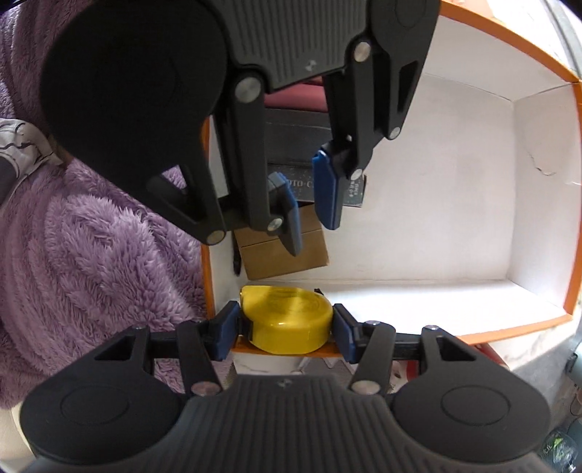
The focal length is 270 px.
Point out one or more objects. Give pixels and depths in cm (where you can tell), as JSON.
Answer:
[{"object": "brown cardboard box", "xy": [276, 261]}, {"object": "black box", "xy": [298, 160]}, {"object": "yellow tape measure", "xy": [287, 325], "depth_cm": 11.2}]

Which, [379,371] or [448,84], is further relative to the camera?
[448,84]

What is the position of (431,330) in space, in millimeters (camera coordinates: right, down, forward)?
(50, 30, 82)

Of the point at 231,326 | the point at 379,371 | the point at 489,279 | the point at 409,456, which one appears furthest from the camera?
the point at 489,279

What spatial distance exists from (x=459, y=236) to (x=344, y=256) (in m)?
0.128

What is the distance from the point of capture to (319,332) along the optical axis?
11.5 cm

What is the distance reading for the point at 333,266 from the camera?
0.256 metres

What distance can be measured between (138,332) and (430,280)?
265 millimetres

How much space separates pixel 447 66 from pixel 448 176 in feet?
0.379

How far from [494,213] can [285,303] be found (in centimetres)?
26.1

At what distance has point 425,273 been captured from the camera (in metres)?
0.253

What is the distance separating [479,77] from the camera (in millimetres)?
194

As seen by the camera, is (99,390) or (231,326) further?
(231,326)

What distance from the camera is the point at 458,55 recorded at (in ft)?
0.536

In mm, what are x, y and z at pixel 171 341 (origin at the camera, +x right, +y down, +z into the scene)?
(-40, 34, 85)

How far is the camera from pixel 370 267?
25.5 centimetres

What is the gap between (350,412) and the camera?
1.87 inches

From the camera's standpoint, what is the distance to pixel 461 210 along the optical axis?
0.238 meters
